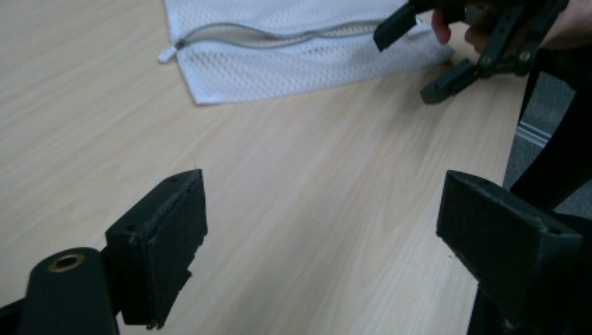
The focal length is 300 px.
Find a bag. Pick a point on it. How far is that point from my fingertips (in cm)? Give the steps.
Where the fingertips would meet: pixel (321, 187), depth ≈ 11.4 cm
Bag: pixel (279, 48), depth ≈ 30.9 cm
Forward = object depth − fingertip depth = 30.9 − 11.4 = 19.5 cm
Right of the fingertips ≈ -2.6 cm
Down from the fingertips ≈ -13.0 cm
Distance = √(forward² + right² + down²) = √(19.5² + (-2.6)² + (-13.0)²) = 23.6 cm
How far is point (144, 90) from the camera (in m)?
0.261
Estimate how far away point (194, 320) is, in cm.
17.4
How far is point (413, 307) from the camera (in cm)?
19.2
